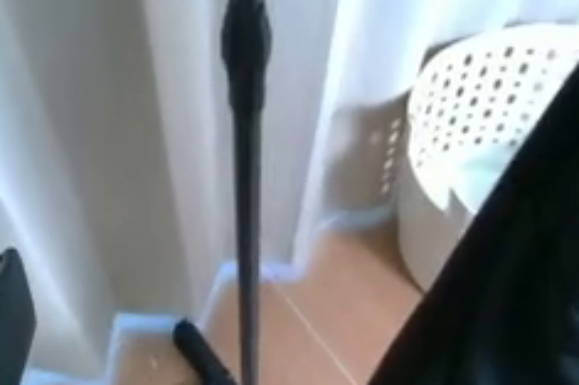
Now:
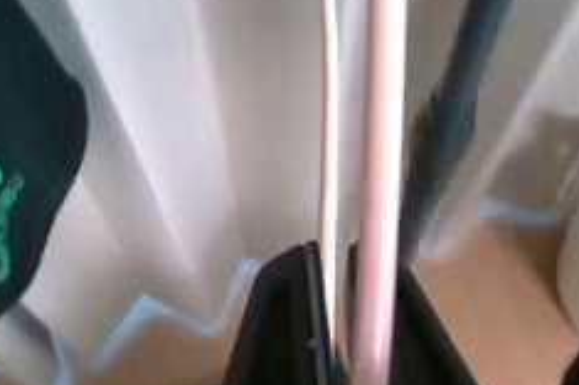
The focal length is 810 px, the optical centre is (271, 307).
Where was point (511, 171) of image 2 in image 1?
[339, 177]
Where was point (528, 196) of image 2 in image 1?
[360, 198]
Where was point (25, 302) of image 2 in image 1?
out of view
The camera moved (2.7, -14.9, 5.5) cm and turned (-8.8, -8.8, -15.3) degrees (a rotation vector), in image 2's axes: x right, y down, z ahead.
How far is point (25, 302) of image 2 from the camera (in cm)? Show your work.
In image 1: out of view, so can't triangulate
Depth by eye: about 90.3 cm
